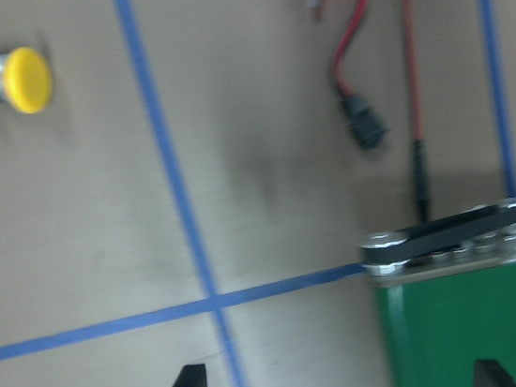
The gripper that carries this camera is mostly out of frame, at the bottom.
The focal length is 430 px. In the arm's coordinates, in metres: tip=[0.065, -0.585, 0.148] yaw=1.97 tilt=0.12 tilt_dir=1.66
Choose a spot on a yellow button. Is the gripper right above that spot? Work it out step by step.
Yellow button: pixel (25, 77)
Where the gripper would land: (297, 263)
Error right in the picture ≈ -0.160 m
Error up in the picture ≈ 0.128 m
Picture right, in the arm's axes = (cos(yaw), sin(yaw)) = (cos(1.97), sin(1.97)) = (-0.389, 0.921)
Picture up, in the arm's axes = (-sin(yaw), cos(yaw)) = (-0.921, -0.389)
Move = error right * picture right + error up * picture up = -0.160 * (-0.389, 0.921) + 0.128 * (-0.921, -0.389) = (-0.056, -0.197) m
Target = tip + move = (0.065, -0.585) + (-0.056, -0.197) = (0.009, -0.782) m
Distance to move = sqrt((-0.056)^2 + (-0.197)^2) = 0.205 m
Lined up (within 0.02 m)? 0.205 >= 0.02, so no
